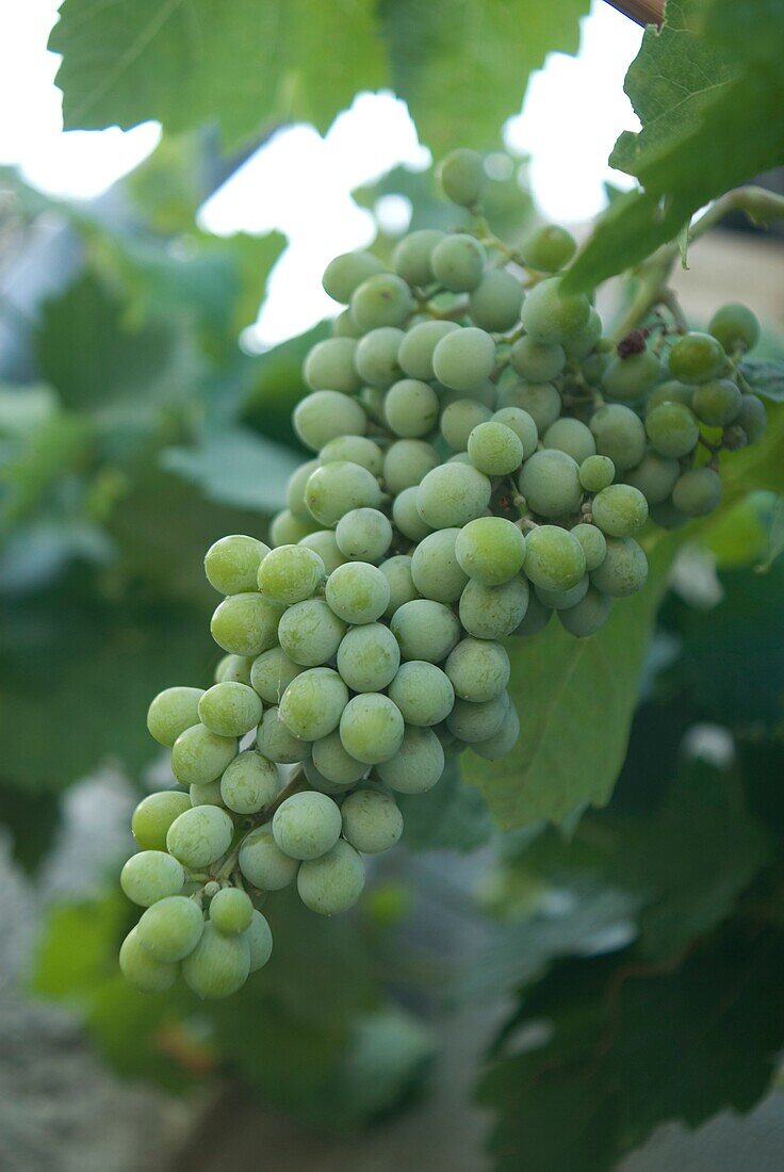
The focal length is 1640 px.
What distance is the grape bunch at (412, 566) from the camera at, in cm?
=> 34.8 cm
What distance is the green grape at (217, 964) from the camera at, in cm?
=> 31.3 cm
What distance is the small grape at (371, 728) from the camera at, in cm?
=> 32.0 cm
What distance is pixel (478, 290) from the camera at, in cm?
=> 38.7 cm
